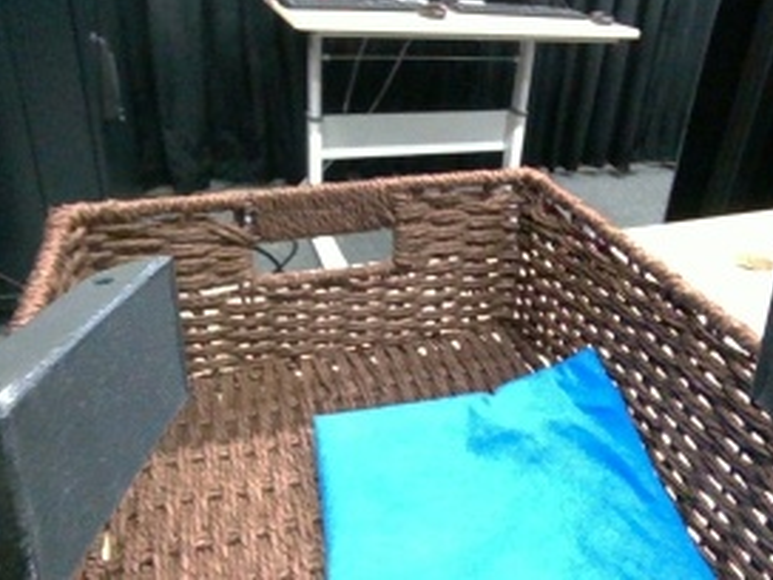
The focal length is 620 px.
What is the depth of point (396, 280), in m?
0.374
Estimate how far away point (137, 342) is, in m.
0.082
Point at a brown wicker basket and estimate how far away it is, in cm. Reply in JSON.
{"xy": [663, 311], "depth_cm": 27.8}
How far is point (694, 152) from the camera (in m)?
1.785
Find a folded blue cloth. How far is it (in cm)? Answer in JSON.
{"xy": [504, 487], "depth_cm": 28.4}
